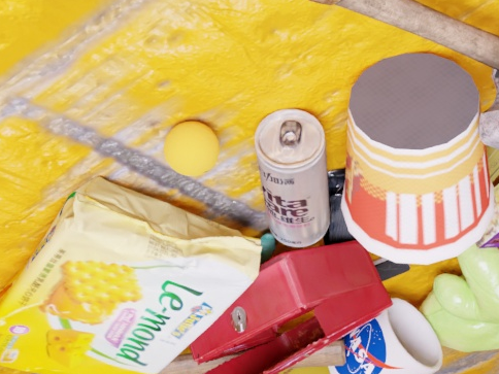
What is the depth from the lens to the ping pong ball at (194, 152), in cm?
69.0
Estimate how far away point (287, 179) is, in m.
0.73
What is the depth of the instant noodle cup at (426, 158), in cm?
72.1
